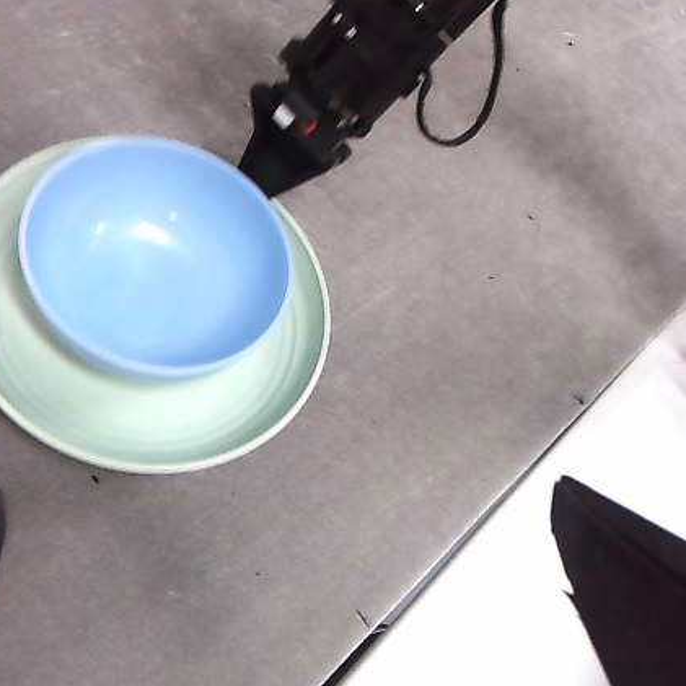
Suppose a toy car drives from the green plate at (126, 424) straight to the photo's left side. Does it have to cross the middle of the photo?
A) yes
B) no
Answer: B)
To centre the green plate at (126, 424) in a zoomed-in view, which direction should the image itself be dragged, left or right?
A) left
B) right
Answer: B)
